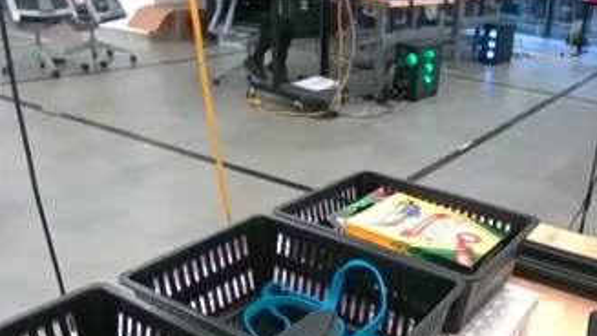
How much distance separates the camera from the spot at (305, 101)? 4467 millimetres
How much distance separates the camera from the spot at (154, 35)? 6354 millimetres
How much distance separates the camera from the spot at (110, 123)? 4134 millimetres
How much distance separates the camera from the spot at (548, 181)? 3236 millimetres
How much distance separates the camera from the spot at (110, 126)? 4063 millimetres
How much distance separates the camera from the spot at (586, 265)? 678 millimetres
